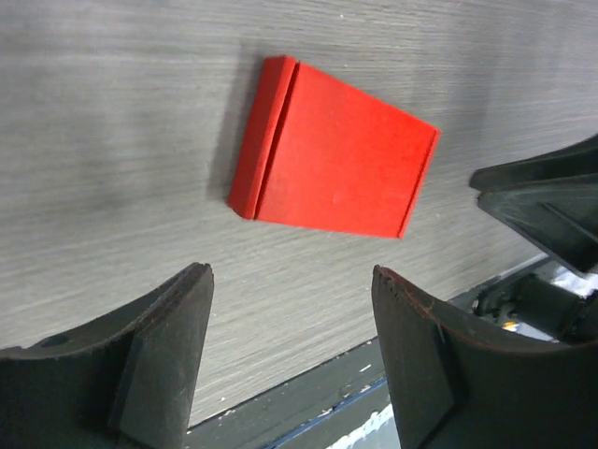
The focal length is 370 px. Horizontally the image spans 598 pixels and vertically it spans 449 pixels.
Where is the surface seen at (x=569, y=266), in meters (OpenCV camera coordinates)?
(0.177, 0.026, 0.238)

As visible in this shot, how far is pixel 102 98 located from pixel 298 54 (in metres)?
0.10

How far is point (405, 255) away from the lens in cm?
32.0

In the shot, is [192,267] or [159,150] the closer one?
[192,267]

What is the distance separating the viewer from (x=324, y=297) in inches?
10.89

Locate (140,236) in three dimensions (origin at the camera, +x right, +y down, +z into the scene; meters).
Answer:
(-0.079, 0.005, 0.182)

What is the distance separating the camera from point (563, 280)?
0.58 meters

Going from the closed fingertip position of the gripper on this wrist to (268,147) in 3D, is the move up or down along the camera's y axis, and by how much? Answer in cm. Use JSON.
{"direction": "up", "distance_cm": 5.7}

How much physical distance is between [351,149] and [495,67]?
0.609 ft

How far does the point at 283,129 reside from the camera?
17.7 cm

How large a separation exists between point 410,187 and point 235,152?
120 millimetres

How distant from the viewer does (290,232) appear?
235 millimetres

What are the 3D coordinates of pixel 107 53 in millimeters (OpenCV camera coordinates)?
(-78, -70, 148)

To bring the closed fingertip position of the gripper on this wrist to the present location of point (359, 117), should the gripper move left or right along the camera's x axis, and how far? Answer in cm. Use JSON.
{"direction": "right", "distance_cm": 3.6}

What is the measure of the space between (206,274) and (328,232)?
0.13 meters

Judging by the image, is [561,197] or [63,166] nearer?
[63,166]

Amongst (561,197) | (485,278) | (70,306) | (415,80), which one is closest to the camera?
(70,306)

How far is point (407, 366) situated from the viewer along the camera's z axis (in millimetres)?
102

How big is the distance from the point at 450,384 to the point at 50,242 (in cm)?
16.6

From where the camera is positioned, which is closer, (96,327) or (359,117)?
(96,327)

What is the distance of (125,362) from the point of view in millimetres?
73

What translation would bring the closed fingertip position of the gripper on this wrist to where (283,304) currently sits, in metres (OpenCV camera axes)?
(-0.008, 0.036, 0.105)

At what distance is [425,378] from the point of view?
0.09 meters

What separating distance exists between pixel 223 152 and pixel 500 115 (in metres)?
0.27

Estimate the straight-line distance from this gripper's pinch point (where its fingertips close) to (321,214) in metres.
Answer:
0.07

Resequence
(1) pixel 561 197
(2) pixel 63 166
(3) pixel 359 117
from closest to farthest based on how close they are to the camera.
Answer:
1. (2) pixel 63 166
2. (3) pixel 359 117
3. (1) pixel 561 197

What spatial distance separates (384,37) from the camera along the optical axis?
0.738 feet
